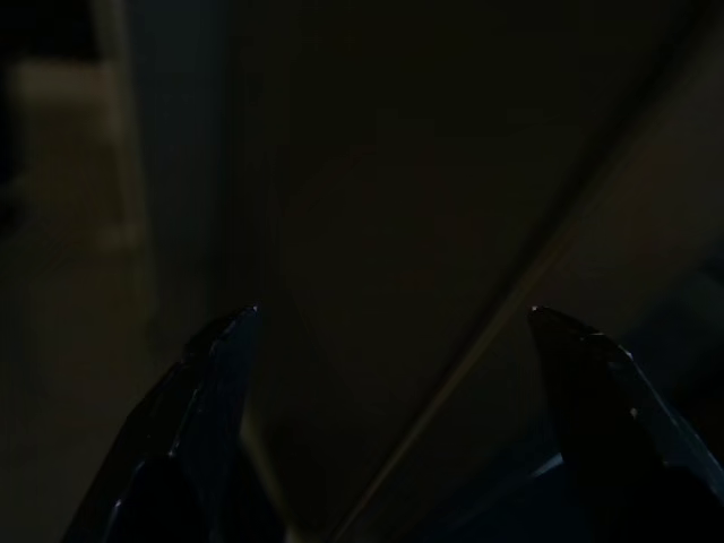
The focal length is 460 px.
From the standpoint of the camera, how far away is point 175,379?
0.272ft

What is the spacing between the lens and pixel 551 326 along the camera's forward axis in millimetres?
103

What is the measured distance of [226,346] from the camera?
78 millimetres

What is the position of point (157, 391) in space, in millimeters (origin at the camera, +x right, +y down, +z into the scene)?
(-37, 21, 81)

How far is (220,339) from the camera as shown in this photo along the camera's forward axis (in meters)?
0.078

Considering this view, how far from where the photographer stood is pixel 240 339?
0.083m

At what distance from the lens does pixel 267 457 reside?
877 millimetres

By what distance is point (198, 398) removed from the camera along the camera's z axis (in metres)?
0.077

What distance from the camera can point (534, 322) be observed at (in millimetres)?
112

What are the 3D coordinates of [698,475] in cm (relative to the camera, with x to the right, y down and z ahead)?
(4.5, 2.8, 6.3)

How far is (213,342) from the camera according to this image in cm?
7.8

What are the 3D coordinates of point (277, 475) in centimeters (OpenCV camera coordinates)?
(-17.0, 38.7, 86.1)
